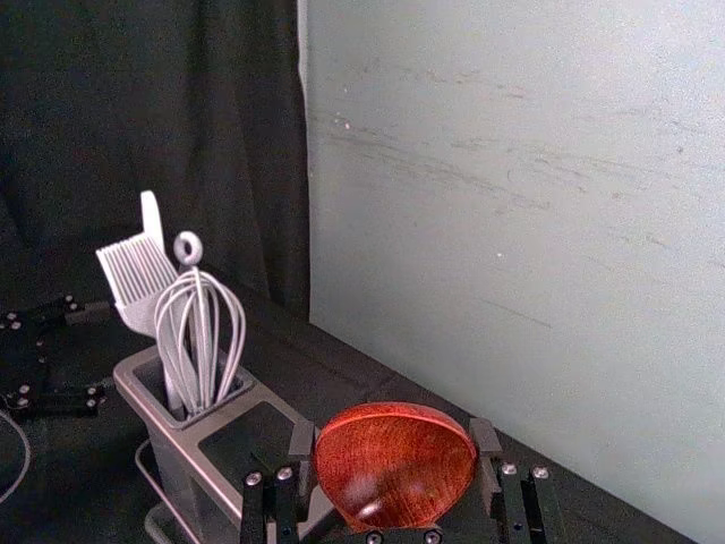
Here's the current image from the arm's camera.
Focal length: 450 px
Question: Estimate how far from the lens the surface at x=117, y=336 is.
Answer: ~54.5cm

Question: Next: the surface at x=43, y=518 or the surface at x=317, y=371, which is closer to the camera?
Answer: the surface at x=43, y=518

Question: Find the real distance, not the image one, between the surface at x=126, y=217 and the surface at x=317, y=371.
Answer: ~50.7cm

Question: Estimate the camera's range to the surface at x=126, y=217.
Answer: ~79.3cm

